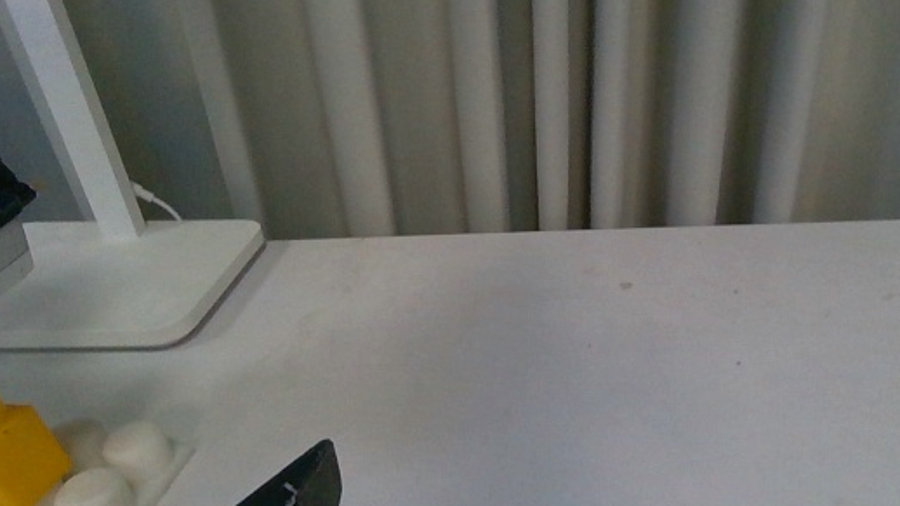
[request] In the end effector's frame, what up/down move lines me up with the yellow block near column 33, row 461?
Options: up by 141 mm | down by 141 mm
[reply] down by 141 mm
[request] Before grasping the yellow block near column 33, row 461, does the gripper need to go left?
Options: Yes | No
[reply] Yes
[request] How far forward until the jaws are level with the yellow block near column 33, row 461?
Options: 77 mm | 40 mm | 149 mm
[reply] 149 mm
